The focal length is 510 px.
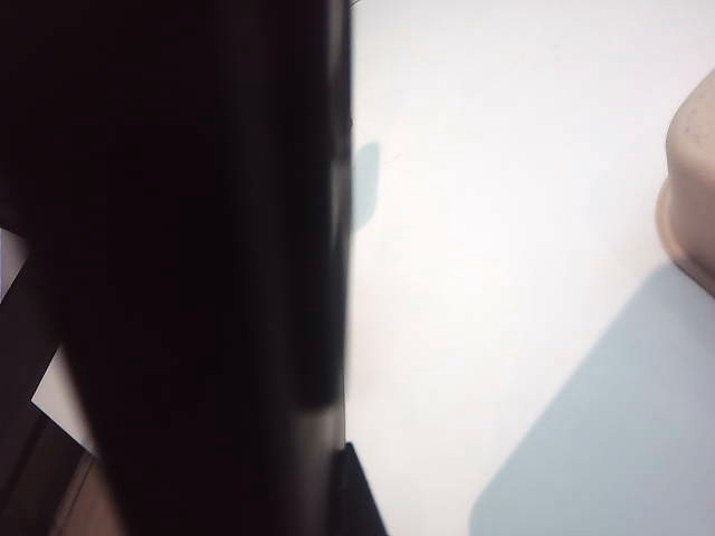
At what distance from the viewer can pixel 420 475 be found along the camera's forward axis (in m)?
0.242

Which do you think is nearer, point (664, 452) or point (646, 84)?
point (664, 452)

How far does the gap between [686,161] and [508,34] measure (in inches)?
8.87

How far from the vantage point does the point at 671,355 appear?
0.188m

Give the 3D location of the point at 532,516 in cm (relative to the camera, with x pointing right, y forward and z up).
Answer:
(6.5, 19.7, -9.7)

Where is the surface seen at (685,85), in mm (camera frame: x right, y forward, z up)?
(148, 235, 83)

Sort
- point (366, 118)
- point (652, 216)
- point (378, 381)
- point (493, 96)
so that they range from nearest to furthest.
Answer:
point (652, 216) < point (378, 381) < point (493, 96) < point (366, 118)

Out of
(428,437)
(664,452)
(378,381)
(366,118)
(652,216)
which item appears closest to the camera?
(664,452)

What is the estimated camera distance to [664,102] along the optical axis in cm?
23.8

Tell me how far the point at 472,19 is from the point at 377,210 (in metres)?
0.169

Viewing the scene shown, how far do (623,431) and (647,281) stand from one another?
6.1 cm

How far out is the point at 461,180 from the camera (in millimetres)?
317

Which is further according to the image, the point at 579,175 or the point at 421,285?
the point at 421,285

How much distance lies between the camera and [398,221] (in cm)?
34.5

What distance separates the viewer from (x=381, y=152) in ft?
1.322

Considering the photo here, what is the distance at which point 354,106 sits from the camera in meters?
0.476

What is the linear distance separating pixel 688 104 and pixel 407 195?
195 millimetres

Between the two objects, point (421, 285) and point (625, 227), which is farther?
point (421, 285)

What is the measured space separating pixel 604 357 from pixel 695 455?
0.152ft

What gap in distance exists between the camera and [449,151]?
33.9cm

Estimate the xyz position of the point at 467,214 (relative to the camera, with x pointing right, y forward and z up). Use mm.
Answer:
(61, 299, 30)

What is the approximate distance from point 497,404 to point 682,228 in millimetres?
104

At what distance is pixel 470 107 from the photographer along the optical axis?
0.345 m
